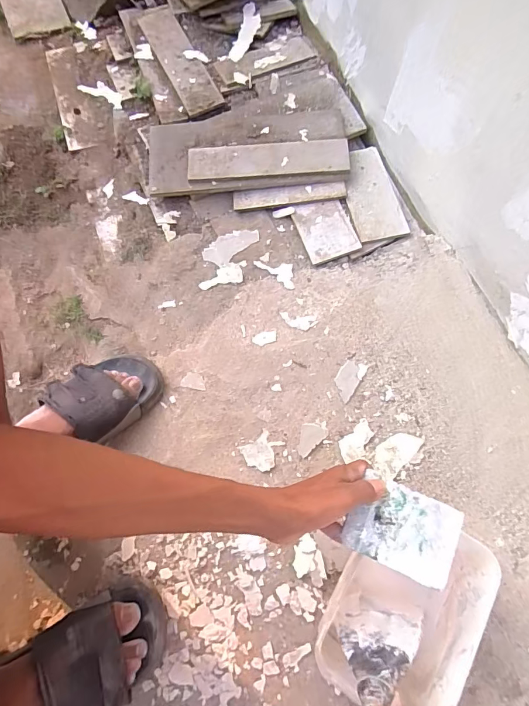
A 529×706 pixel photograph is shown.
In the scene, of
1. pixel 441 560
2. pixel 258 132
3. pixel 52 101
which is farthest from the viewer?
pixel 52 101

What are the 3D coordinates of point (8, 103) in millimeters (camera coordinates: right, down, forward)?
(-536, -523, 834)

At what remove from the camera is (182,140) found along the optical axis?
730 mm

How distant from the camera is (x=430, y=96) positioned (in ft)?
1.91

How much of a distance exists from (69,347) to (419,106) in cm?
66.1

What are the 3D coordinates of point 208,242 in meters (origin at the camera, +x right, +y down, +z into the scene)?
(-0.099, -0.193, 0.696)

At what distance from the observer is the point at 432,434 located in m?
0.56

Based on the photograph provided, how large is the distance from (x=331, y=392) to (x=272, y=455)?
12.3cm

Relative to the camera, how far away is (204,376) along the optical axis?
1.936 feet

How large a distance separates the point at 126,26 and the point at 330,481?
101.9 cm

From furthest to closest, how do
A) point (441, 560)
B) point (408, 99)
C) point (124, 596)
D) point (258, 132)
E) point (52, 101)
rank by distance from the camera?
1. point (52, 101)
2. point (258, 132)
3. point (408, 99)
4. point (124, 596)
5. point (441, 560)

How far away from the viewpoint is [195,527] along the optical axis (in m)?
0.33

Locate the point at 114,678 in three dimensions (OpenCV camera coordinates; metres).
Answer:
(-0.163, 0.353, 0.431)

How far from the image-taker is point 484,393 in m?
0.57

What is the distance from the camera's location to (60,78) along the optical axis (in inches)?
33.30

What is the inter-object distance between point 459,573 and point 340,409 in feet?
0.79

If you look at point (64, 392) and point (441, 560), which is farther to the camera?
point (64, 392)

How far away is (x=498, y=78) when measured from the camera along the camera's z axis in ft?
1.54

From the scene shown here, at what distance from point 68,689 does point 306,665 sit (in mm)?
260

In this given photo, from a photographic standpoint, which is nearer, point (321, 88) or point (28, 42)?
point (321, 88)

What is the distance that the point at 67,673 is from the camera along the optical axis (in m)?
0.42

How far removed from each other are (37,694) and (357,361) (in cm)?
53.6

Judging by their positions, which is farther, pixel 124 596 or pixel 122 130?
pixel 122 130
